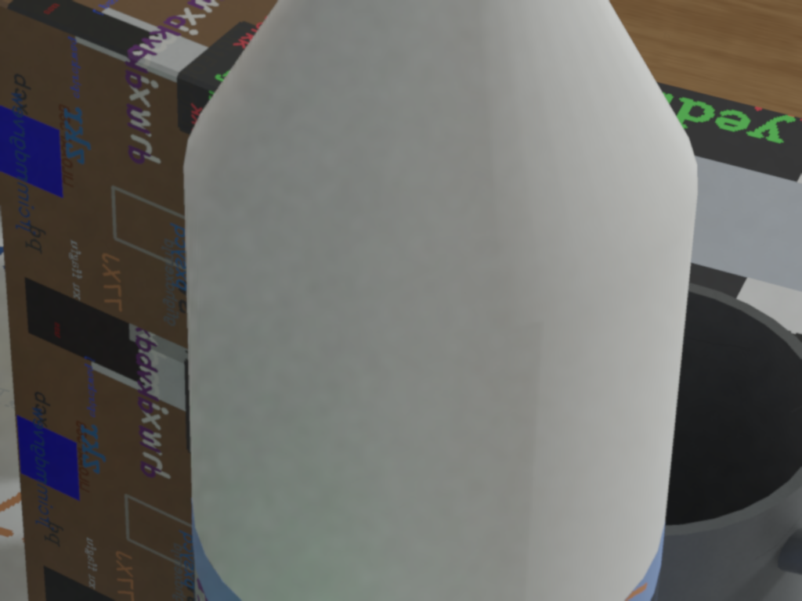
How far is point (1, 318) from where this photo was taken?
0.892 meters

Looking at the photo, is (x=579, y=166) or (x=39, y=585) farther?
(x=39, y=585)

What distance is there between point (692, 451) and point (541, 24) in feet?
0.903

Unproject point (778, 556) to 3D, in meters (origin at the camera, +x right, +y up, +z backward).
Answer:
(0.082, -0.055, -0.714)

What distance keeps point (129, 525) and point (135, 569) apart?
1.3 cm

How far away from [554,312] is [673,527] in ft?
0.560

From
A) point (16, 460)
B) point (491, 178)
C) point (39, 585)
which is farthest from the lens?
point (16, 460)

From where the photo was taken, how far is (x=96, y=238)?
685 mm

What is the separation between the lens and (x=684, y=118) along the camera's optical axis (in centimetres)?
96.9

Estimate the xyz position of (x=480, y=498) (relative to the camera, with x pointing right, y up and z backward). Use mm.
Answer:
(13, -33, -555)

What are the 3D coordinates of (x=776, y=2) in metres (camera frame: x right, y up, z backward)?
(0.133, 0.106, -1.168)

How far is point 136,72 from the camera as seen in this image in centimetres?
65.0

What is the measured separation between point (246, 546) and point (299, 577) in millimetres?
12

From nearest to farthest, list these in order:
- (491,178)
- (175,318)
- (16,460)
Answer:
1. (491,178)
2. (175,318)
3. (16,460)

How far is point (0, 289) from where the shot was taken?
35.47 inches

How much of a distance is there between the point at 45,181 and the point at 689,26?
54.0 centimetres

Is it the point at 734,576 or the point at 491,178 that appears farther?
the point at 734,576

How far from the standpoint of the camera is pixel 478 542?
1.842 ft

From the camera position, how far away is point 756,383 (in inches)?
29.86

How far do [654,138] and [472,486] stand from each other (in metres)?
0.066

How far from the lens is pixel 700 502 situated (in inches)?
31.20

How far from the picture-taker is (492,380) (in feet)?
1.766
